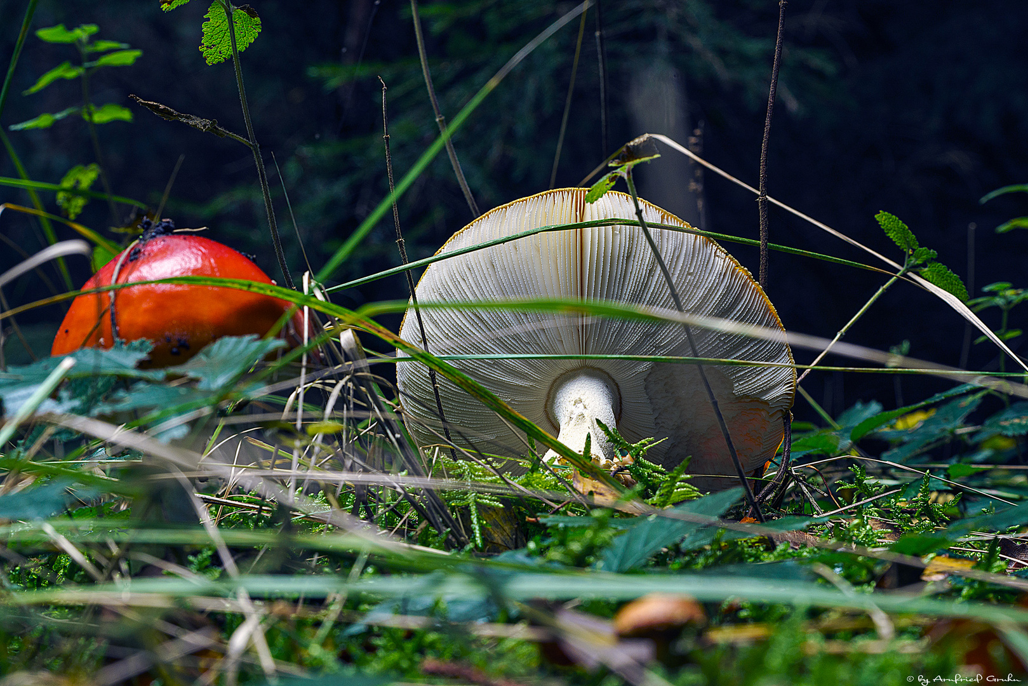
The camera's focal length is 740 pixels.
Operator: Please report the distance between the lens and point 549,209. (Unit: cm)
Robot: 23.6cm
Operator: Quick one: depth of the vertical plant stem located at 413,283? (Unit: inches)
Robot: 9.2in
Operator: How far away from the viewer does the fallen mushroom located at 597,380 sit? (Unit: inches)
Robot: 10.7in
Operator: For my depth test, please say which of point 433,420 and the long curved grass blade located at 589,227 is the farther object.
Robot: Point 433,420
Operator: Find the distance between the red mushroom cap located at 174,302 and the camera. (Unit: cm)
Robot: 26.3cm
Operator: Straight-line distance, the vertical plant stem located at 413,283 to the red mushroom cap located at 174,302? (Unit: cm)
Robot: 9.3cm
